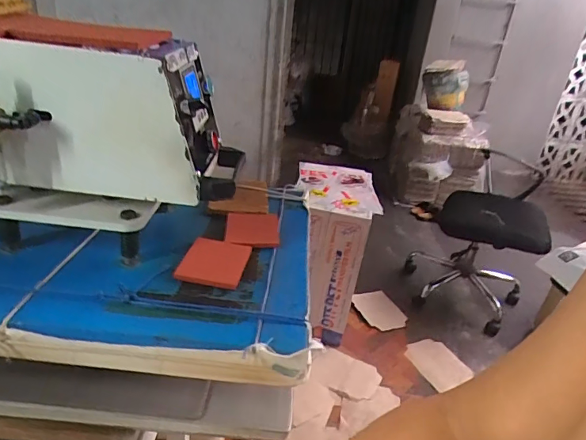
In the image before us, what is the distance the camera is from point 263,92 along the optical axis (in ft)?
5.592

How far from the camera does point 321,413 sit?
1.596m

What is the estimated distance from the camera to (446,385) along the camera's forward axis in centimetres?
187.0

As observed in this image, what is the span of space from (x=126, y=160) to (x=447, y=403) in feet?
1.310

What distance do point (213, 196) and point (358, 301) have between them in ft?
6.195

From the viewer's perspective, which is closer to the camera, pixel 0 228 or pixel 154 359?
pixel 154 359

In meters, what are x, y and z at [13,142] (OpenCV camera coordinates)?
(-0.308, -0.085, 0.486)

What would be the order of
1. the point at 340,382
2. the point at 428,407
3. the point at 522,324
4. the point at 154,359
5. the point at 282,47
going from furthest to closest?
1. the point at 522,324
2. the point at 340,382
3. the point at 282,47
4. the point at 154,359
5. the point at 428,407

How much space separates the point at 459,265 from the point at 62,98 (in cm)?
232.5

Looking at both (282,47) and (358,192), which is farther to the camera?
(358,192)

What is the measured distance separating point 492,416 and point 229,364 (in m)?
0.260

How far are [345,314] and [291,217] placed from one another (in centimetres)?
132.3

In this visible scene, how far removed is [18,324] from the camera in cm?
45.1

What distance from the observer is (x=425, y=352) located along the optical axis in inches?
80.25

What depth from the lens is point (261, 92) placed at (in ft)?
5.589

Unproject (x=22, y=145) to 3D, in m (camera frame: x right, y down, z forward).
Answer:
(-0.299, -0.083, 0.488)

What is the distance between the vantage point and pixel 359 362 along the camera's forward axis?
191.6cm

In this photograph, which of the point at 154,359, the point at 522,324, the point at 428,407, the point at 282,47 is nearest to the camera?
the point at 428,407

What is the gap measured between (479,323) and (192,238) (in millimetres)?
2065

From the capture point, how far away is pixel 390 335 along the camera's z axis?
6.924ft

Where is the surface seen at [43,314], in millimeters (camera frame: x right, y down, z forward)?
(-261, 99, 462)

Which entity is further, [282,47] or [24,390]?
[282,47]

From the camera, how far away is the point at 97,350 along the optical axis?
45.9cm
